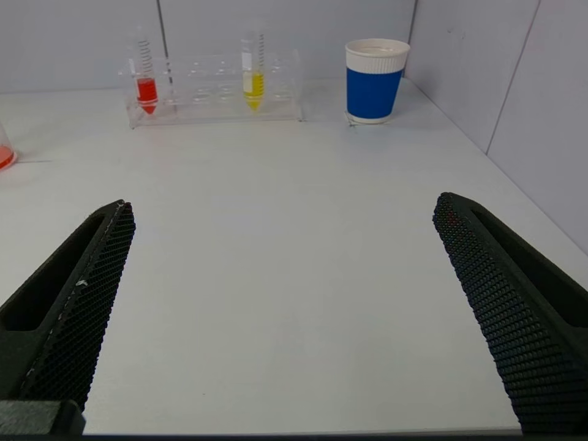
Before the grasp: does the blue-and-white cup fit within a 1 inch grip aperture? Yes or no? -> No
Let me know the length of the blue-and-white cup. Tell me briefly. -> I make the blue-and-white cup about 4.3 inches.
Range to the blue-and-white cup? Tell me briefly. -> It's 18.2 inches away.
